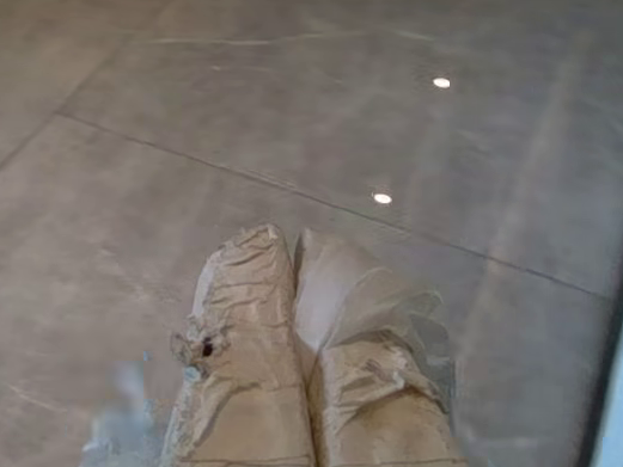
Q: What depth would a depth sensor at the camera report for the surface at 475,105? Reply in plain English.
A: The distance from the camera to the surface at 475,105 is 1265 millimetres.
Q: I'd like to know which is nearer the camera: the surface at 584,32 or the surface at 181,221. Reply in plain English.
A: Weighing the surface at 584,32 against the surface at 181,221 for camera distance, the nearer is the surface at 181,221.
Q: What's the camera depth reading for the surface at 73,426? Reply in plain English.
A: The z-distance from the camera to the surface at 73,426 is 806 millimetres.
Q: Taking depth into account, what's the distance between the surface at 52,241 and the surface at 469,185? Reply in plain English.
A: The actual distance between the surface at 52,241 and the surface at 469,185 is close to 586 millimetres.
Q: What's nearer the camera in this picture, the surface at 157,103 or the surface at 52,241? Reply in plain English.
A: When the surface at 157,103 and the surface at 52,241 are compared by distance to the camera, the closer is the surface at 52,241.
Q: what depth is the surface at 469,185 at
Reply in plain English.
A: The range from the camera to the surface at 469,185 is 1133 millimetres.
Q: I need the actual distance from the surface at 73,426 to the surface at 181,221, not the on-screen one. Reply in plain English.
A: Measured in 3D, the distance from the surface at 73,426 to the surface at 181,221 is 332 millimetres.
